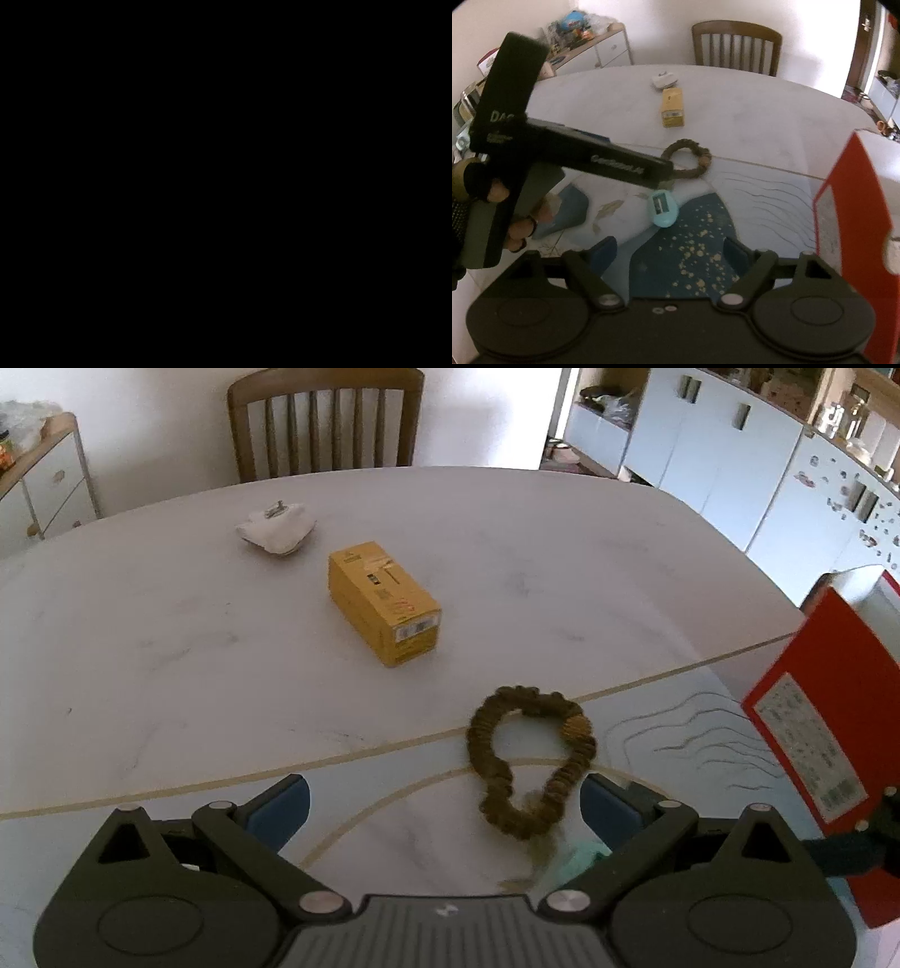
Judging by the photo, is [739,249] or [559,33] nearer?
[739,249]

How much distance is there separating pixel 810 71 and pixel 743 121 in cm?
98.3

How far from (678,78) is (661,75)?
33mm

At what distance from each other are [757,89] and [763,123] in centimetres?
11.8

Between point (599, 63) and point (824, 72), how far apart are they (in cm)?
118.5

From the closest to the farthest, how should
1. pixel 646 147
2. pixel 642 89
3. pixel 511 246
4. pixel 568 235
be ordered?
pixel 511 246
pixel 568 235
pixel 646 147
pixel 642 89

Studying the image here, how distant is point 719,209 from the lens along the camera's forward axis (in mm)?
217

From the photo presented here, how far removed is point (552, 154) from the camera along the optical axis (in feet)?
0.377

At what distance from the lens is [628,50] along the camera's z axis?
3.340ft

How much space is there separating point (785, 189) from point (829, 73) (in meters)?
1.109

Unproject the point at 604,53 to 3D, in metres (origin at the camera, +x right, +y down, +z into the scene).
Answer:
(-0.337, -0.686, 0.833)

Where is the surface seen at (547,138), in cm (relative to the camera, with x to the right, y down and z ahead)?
(-7.7, -3.3, 10.9)

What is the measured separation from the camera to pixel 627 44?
987 mm

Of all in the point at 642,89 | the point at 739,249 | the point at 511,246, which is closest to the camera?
the point at 739,249

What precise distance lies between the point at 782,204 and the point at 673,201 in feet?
0.403

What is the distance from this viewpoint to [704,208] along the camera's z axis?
220 millimetres

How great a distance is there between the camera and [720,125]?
11.68 inches

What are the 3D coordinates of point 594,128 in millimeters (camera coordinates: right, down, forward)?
(-134, -109, 334)

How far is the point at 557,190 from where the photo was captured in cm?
26.2

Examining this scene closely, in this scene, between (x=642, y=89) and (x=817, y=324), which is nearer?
(x=817, y=324)

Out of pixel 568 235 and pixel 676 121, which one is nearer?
pixel 568 235

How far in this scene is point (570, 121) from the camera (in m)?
0.365

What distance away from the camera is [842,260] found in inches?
4.70
